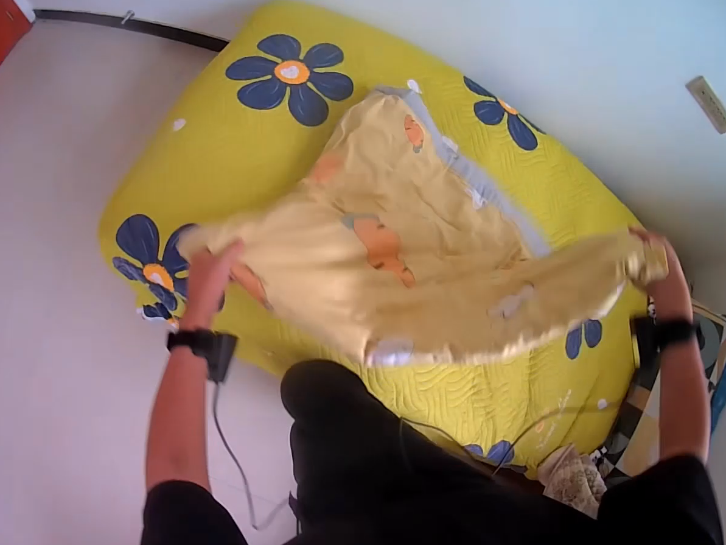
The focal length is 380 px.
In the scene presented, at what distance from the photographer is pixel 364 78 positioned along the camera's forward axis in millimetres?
891

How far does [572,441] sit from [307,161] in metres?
1.09

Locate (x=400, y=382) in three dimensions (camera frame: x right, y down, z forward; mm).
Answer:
(88, 245, 817)

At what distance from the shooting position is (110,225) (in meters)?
0.69

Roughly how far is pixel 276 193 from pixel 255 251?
266 millimetres

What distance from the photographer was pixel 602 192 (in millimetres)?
983

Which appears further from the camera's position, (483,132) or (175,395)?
(483,132)

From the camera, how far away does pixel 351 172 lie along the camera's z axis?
724 millimetres

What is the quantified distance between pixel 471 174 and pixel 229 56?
2.271 ft

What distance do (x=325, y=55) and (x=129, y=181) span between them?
0.57 meters

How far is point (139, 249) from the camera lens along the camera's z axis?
26.34 inches

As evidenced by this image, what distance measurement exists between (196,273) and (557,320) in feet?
1.61

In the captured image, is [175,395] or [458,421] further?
[458,421]

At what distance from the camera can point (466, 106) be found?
3.053 feet

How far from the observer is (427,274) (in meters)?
0.77

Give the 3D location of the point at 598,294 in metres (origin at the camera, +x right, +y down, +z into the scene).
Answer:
(0.320, 0.023, 0.434)

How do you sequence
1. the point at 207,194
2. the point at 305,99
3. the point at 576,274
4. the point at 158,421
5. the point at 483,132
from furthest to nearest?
1. the point at 483,132
2. the point at 305,99
3. the point at 207,194
4. the point at 576,274
5. the point at 158,421

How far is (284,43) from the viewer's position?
2.729 ft

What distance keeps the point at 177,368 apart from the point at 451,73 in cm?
100.8

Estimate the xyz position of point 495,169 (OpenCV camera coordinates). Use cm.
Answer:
(35.7, -27.7, 93.4)

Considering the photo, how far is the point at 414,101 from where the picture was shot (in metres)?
0.79

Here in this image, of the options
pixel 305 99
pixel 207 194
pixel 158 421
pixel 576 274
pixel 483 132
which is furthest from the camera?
pixel 483 132
